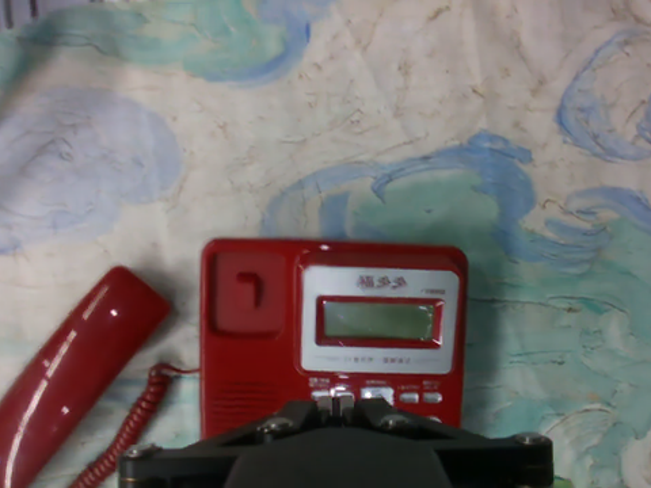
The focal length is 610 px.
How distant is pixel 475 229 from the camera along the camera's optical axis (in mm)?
411

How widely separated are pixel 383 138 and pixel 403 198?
0.042 metres

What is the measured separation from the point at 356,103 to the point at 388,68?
32 millimetres

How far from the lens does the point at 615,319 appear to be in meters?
0.412

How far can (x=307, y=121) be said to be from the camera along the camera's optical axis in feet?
1.341

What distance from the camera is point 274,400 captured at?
371 mm

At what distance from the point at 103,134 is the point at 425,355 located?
0.822 ft

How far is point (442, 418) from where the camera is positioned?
1.219 feet

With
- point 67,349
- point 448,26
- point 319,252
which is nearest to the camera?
point 319,252

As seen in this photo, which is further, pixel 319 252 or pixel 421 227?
pixel 421 227

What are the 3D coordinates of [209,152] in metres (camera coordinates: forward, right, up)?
(0.409, -0.077, 0.061)

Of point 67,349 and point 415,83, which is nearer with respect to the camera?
point 67,349

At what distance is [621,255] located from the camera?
41.1 centimetres

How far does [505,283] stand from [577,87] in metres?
0.141

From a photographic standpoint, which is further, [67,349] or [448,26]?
[448,26]

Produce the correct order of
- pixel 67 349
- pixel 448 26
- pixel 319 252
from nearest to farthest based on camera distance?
pixel 319 252
pixel 67 349
pixel 448 26

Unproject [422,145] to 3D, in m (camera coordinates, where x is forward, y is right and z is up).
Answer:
(0.409, 0.065, 0.066)

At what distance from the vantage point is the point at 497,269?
411 millimetres

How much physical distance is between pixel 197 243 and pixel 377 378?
14.9 cm

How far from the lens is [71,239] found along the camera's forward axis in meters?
0.409

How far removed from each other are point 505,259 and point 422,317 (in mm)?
92

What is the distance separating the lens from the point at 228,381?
37.2 centimetres

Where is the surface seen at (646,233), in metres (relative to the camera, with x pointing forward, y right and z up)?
(0.411, 0.218, 0.007)
